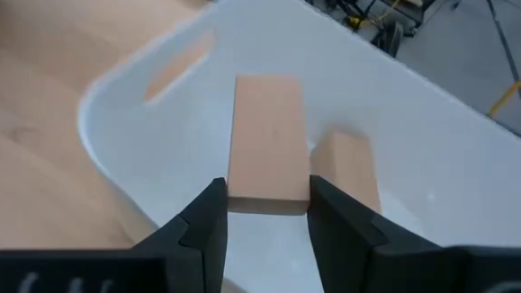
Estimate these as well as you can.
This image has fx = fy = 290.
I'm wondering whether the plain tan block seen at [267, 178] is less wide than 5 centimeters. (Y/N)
Y
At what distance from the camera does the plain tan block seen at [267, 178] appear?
10.0 centimeters
